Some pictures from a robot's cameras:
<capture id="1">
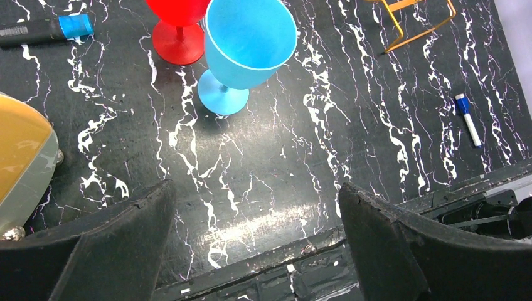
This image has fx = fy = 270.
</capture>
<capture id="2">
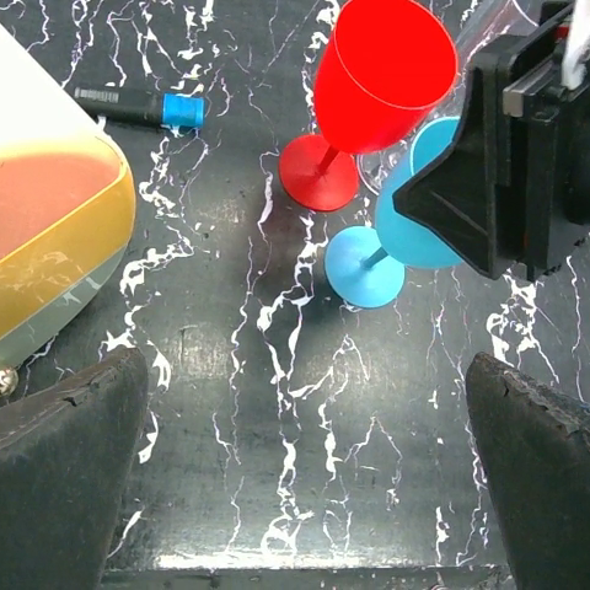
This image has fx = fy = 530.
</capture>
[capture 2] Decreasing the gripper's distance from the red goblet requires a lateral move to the right.
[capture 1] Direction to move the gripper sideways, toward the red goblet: left.
